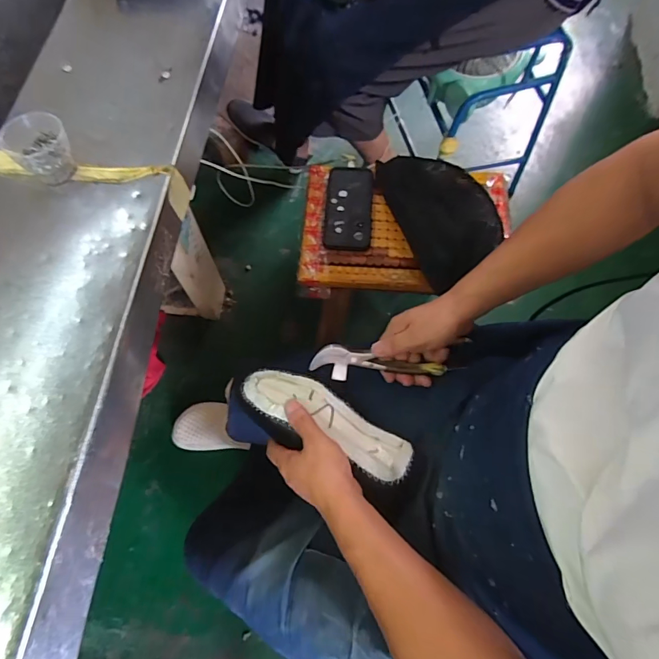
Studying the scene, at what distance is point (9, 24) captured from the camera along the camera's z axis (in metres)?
0.612

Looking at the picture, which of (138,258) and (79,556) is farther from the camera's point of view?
(138,258)

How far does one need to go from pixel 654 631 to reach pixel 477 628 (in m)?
0.162

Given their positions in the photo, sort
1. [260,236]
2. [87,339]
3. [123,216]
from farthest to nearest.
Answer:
[260,236] → [123,216] → [87,339]

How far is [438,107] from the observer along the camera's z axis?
3.908 ft

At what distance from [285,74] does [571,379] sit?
2.896 feet

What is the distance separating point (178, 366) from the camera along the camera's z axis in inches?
43.89

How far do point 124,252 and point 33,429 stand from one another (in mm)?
189

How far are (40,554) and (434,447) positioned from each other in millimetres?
389

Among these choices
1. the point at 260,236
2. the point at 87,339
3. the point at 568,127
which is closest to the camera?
the point at 87,339

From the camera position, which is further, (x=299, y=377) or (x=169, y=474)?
(x=169, y=474)

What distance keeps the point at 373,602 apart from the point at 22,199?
0.541 metres

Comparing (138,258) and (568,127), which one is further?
(568,127)

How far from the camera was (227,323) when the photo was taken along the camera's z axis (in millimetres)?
1179

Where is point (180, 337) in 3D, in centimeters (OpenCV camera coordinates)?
(-40.0, 2.2, 112.1)

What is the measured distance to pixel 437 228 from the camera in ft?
2.283

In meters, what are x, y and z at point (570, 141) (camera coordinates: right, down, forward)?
(0.795, -0.622, 1.473)

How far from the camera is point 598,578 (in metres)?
0.261

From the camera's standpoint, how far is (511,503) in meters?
0.354

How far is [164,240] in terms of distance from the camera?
46.5 centimetres

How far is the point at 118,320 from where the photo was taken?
0.402 metres

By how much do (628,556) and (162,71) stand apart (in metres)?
0.656

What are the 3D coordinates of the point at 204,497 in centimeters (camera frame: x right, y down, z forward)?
(-30.5, 40.8, 101.7)
